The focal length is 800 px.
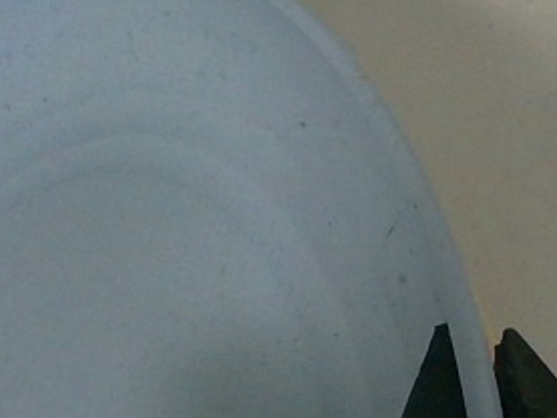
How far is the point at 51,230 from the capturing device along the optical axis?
17.9 cm

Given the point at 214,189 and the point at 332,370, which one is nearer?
the point at 332,370

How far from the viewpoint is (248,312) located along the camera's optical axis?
0.14 m

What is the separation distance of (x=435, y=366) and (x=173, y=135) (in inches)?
3.48

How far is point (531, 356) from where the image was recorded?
8.8 centimetres

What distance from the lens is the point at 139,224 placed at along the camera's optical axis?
16.5cm

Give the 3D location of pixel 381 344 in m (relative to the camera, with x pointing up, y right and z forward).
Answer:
(-0.021, 0.016, 0.124)

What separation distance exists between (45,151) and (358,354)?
0.09 m

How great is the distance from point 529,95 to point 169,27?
0.246 feet

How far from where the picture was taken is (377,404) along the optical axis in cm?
12.4

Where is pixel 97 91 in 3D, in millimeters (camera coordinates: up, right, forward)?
(25, -37, 172)

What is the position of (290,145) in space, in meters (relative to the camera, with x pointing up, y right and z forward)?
(0.011, 0.002, 0.138)

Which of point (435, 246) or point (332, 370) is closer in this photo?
point (435, 246)

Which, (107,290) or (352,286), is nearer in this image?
(352,286)

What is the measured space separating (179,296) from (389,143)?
0.236ft

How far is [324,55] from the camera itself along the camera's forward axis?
0.344 ft

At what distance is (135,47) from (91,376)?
0.06 m

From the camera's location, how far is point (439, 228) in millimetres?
89

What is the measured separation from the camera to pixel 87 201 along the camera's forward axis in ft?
0.57

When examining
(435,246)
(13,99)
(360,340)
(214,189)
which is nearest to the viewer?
(435,246)

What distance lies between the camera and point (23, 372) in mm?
172

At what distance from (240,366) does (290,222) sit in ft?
0.09

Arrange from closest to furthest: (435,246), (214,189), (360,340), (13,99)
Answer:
(435,246)
(360,340)
(214,189)
(13,99)
